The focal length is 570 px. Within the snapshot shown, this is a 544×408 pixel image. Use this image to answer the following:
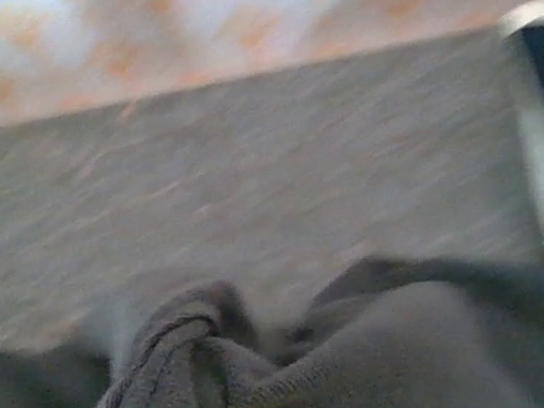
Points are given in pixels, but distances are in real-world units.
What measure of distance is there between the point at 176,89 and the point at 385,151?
22.8cm

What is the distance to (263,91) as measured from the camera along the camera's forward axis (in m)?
0.56

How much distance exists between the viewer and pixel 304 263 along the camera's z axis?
45.6 centimetres

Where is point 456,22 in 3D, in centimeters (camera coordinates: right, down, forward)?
(17.1, -16.8, 55.0)

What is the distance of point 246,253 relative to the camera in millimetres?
472

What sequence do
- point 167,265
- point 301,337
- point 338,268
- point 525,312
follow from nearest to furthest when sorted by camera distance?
point 525,312, point 301,337, point 338,268, point 167,265

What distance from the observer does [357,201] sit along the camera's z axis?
0.48 metres

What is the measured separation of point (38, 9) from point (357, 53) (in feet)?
1.00

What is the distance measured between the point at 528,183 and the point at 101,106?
416mm

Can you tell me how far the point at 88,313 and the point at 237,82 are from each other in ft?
0.88

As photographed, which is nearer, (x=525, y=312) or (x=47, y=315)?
(x=525, y=312)

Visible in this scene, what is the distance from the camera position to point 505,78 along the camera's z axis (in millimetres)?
509

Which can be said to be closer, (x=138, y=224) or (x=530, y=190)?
(x=530, y=190)

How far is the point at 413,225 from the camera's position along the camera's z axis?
0.45m

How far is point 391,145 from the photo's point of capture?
1.633 feet

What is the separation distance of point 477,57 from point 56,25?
0.39 m

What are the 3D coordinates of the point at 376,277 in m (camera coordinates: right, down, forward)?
(0.077, 0.054, 0.426)

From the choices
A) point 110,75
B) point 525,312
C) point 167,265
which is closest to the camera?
point 525,312

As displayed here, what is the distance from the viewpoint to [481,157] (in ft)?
1.55

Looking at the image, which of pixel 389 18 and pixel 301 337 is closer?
pixel 301 337

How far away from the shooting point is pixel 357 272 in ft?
1.44

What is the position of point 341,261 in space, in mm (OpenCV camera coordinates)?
(54, 45, 452)

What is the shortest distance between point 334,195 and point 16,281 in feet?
0.97
